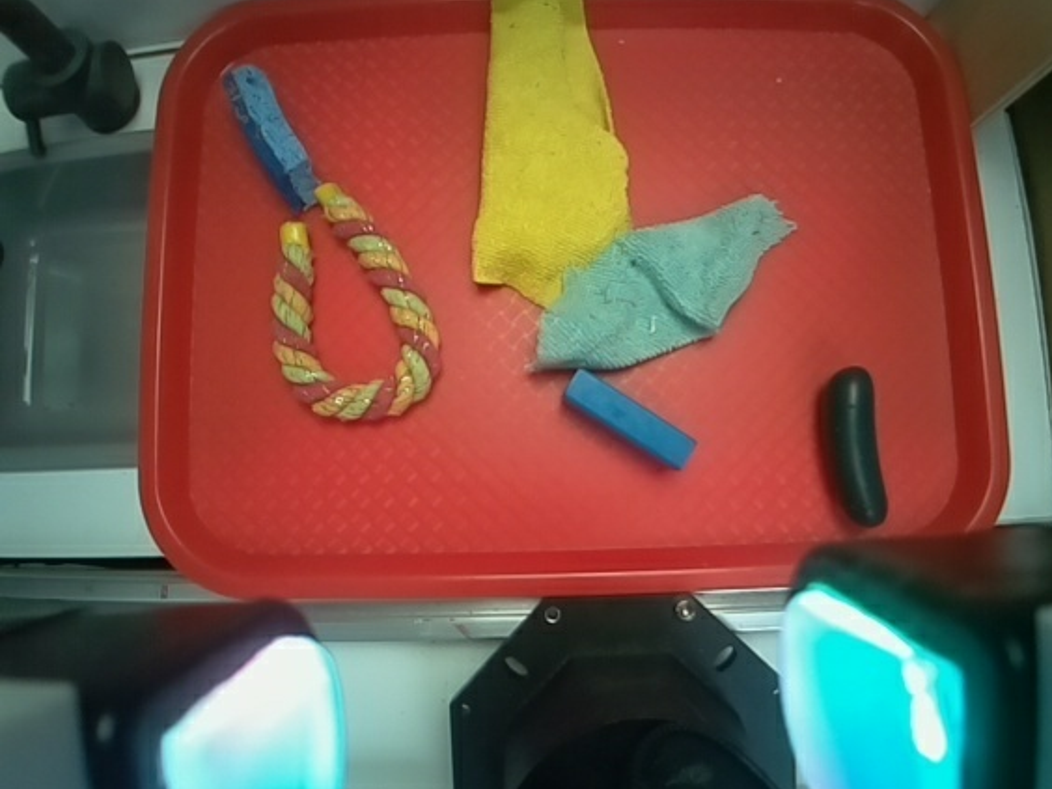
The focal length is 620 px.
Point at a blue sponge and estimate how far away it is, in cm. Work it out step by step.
Location: (271, 131)
Edge pixels: (235, 67), (308, 205)
Size in the image = √((308 - 235)² + (205 - 67)²) = 156 px
Actual size ≈ 7.6 cm
Depth = focal length · actual size / size in the image = 620 · 7.6 / 156 = 30.2 cm
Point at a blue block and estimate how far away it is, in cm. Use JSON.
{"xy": [631, 418], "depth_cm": 27.1}
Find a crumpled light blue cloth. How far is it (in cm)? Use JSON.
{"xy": [663, 290], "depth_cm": 28.7}
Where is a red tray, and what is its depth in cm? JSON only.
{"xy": [560, 564], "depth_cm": 28.3}
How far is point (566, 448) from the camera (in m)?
0.295
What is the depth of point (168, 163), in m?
0.290
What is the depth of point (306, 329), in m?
0.292
